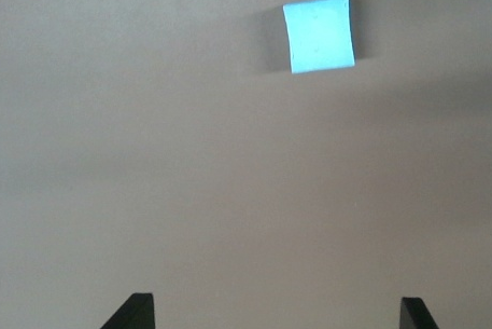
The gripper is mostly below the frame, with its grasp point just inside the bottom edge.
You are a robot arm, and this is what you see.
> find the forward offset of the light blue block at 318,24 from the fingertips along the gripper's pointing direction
229mm
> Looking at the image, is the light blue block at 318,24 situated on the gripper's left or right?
Right
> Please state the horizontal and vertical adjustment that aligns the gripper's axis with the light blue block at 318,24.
Right: 23mm, up: 168mm
